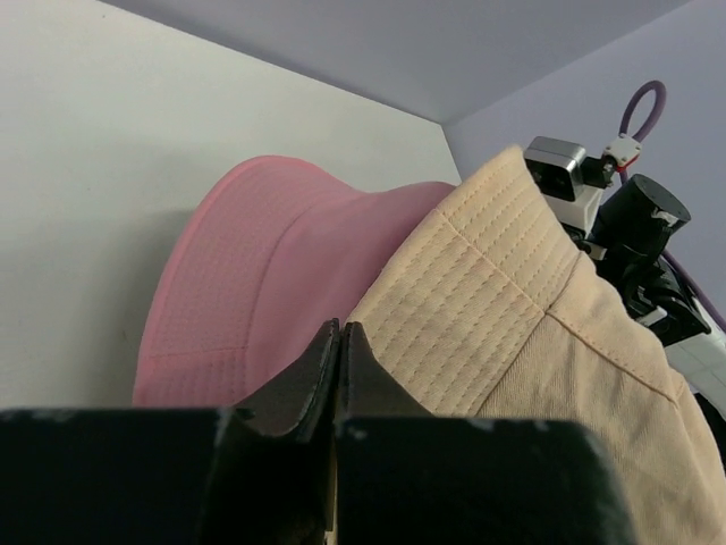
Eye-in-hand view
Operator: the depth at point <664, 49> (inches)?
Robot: about 32.4 inches
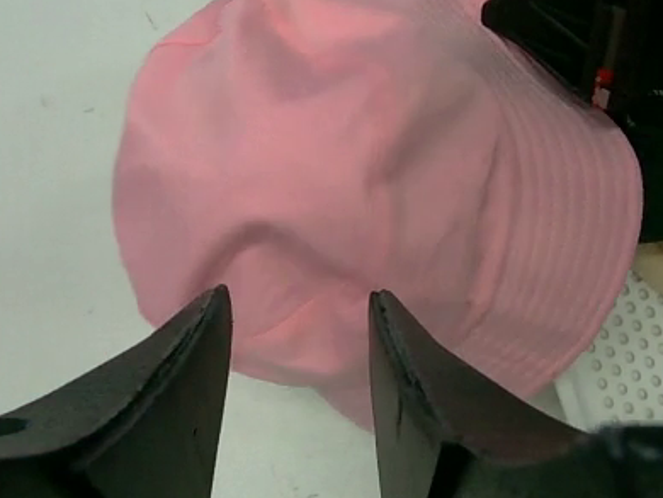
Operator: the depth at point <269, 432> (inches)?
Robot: about 18.0 inches
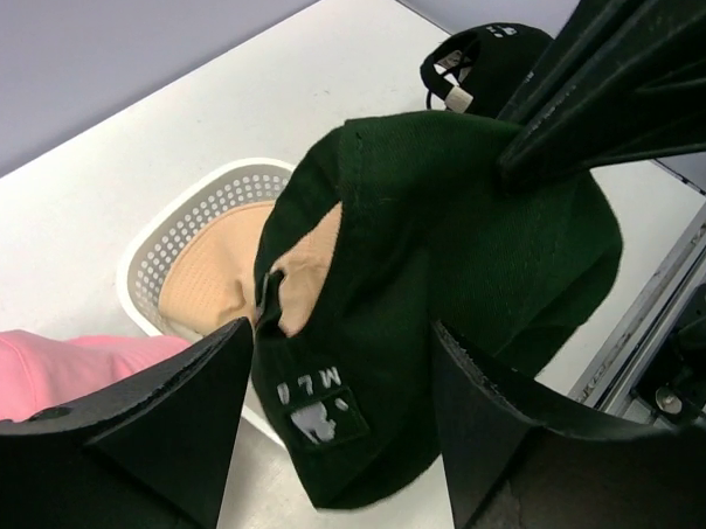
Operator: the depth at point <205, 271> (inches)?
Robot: about 18.9 inches
